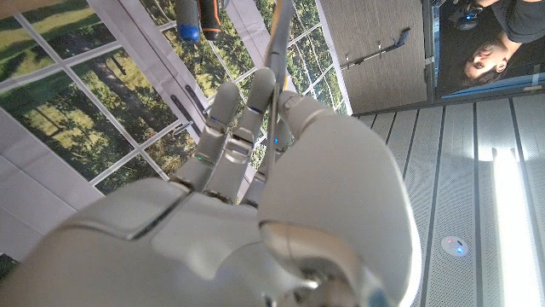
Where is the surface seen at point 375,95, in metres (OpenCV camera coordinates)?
(1.081, -0.645, 2.070)

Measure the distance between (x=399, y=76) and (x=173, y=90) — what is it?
6.757ft

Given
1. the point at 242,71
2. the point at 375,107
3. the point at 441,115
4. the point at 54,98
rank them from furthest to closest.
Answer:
the point at 375,107
the point at 441,115
the point at 242,71
the point at 54,98

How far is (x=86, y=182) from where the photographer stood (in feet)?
1.36

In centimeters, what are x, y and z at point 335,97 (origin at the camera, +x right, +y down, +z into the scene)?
(33.3, -32.5, 107.2)

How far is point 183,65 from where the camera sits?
20.75 inches

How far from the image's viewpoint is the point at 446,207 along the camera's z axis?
1.20 m

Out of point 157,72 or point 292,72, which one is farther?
point 292,72

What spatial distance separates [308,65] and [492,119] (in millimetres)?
1599

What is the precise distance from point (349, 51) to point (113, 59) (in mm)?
1986

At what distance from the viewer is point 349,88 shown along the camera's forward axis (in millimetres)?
2141

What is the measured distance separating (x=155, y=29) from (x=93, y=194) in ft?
1.32

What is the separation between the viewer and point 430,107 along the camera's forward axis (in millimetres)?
1858

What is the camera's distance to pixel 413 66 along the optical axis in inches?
67.91

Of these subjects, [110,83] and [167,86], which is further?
[167,86]

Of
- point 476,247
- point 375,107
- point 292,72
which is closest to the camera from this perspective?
point 292,72

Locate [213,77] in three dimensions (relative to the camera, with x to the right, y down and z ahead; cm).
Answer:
(-19.4, -23.5, 58.3)

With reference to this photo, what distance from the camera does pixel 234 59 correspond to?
63.3 centimetres

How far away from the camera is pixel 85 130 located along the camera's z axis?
410 mm

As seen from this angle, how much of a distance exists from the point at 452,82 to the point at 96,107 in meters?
2.37

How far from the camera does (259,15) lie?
718 mm

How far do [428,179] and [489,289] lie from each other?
66.1 centimetres
